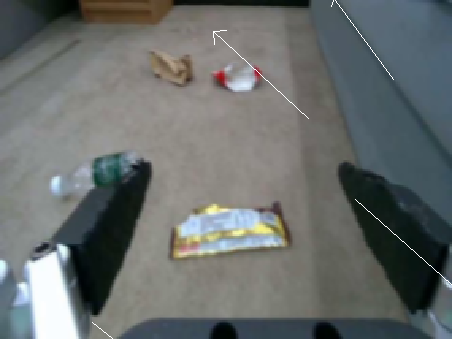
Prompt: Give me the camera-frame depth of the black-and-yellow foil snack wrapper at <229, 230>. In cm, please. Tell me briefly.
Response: Maybe 40.7 cm.

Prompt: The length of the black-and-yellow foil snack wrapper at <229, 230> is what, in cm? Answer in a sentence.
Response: I'd say 20.4 cm.

